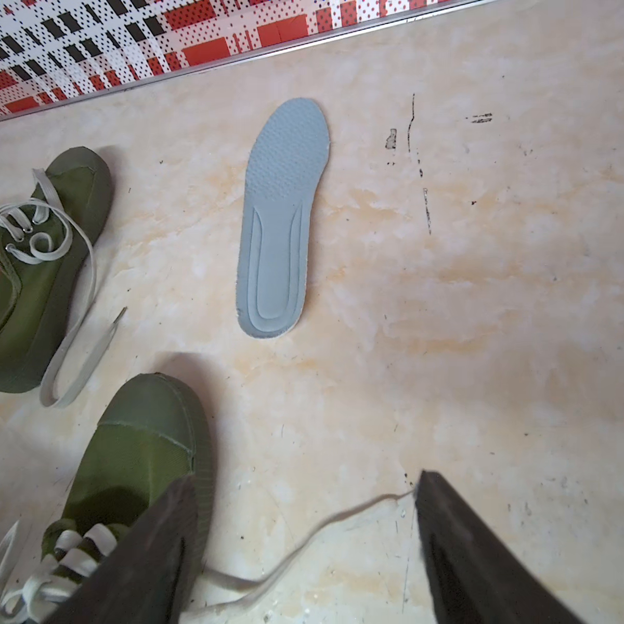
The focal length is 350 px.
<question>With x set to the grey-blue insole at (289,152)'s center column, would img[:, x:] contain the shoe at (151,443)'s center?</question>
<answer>no</answer>
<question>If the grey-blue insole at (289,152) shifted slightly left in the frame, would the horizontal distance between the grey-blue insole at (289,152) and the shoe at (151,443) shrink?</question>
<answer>yes</answer>
